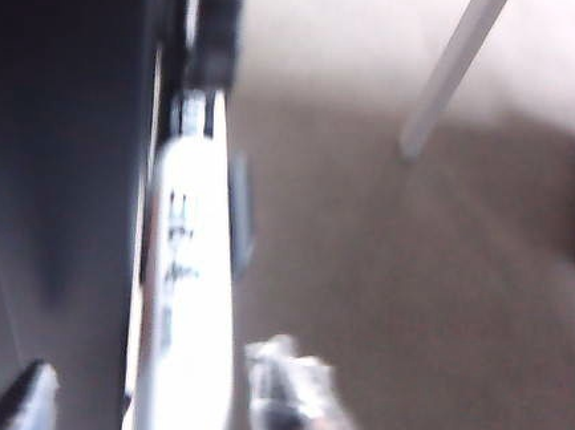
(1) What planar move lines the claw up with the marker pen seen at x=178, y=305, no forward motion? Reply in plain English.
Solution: Needs 0.4 centimeters to the right and 0.9 centimeters up to point at the marker pen seen at x=178, y=305.
